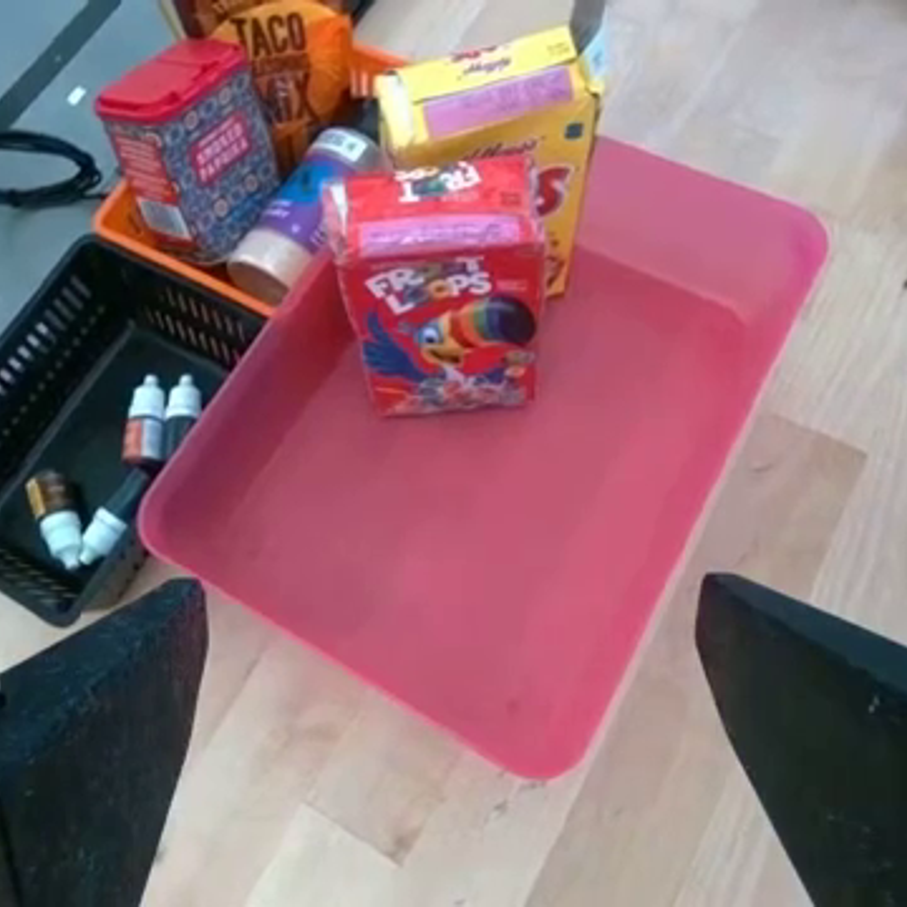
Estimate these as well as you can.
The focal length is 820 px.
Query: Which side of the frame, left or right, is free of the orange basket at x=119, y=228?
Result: right
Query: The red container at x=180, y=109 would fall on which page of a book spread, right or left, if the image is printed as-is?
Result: left
